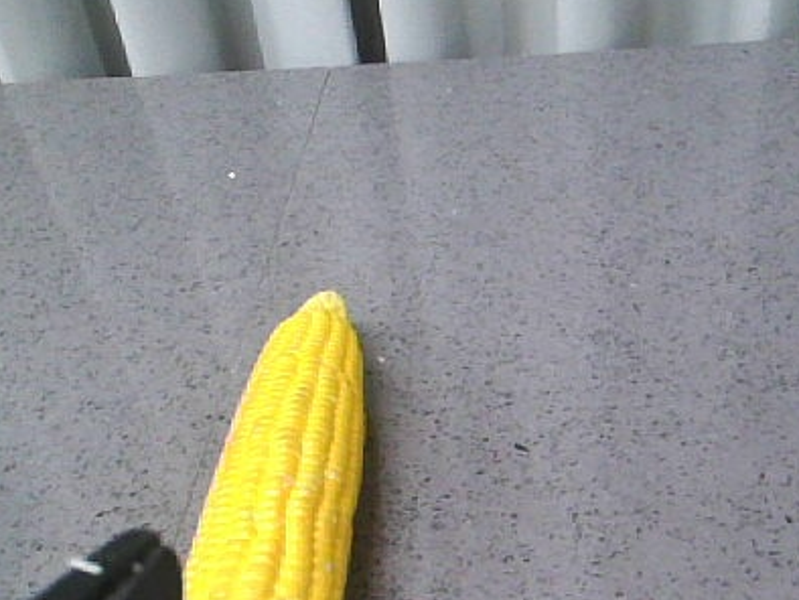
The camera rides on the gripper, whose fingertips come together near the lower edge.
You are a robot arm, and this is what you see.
<question>Is the corn at 282,497 positioned less than 0.08 m from the arm's fingertips? Write 1 for yes and 0 for no.</question>
<answer>0</answer>
